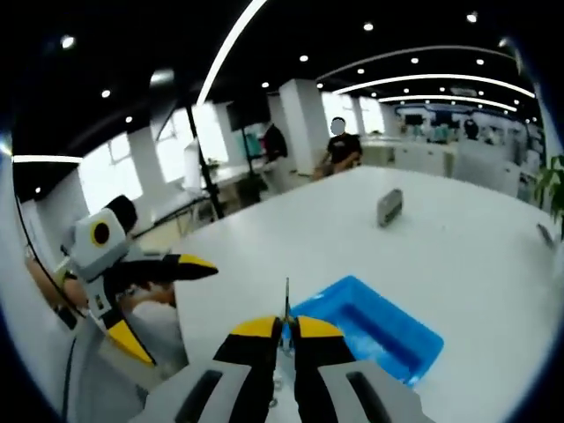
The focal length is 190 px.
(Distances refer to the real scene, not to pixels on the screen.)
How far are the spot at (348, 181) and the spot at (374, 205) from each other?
0.341 meters
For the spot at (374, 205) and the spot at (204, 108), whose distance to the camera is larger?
the spot at (204, 108)
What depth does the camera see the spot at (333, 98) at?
4.189 meters
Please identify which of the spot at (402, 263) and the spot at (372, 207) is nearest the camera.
the spot at (402, 263)
